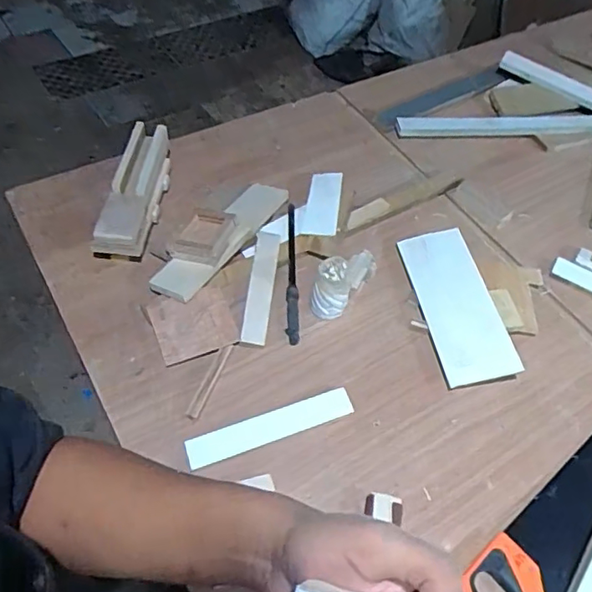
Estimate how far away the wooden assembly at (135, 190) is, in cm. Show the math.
Opposite edges: (163, 124), (112, 256)
Physical size ≈ 27.0 cm
Size in the image = √((163 − 112)² + (256 − 124)²) = 142 px
Focal length ≈ 550 px
Distance from the camera = focal length × physical size ÷ size in the image = 550 × 27.0 ÷ 142 = 104.6 cm
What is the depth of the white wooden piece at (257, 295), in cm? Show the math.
Opposite edges: (269, 233), (252, 345)
Physical size ≈ 19.9 cm
Size in the image = √((269 − 252)² + (345 − 233)²) = 113 px
Distance from the camera = focal length × physical size ÷ size in the image = 550 × 19.9 ÷ 113 = 96.9 cm
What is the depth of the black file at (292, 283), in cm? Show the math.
Opposite edges: (293, 204), (292, 345)
Physical size ≈ 26.1 cm
Size in the image = √((293 − 292)² + (345 − 204)²) = 141 px
Distance from the camera = focal length × physical size ÷ size in the image = 550 × 26.1 ÷ 141 = 101.8 cm
